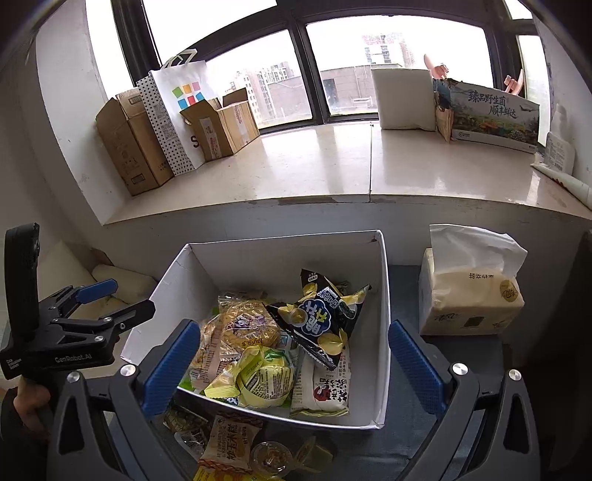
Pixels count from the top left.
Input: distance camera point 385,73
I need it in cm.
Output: approx. 39.9 centimeters
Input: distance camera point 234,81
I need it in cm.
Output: approx. 69.2 centimeters
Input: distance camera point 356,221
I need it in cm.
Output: approx. 32.5 centimeters
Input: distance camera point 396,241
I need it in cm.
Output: approx. 32.4 centimeters
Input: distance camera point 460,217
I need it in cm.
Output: approx. 25.5 centimeters
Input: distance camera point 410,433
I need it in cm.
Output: approx. 16.8 centimeters
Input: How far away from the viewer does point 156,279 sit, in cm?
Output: approx. 75.4 centimeters
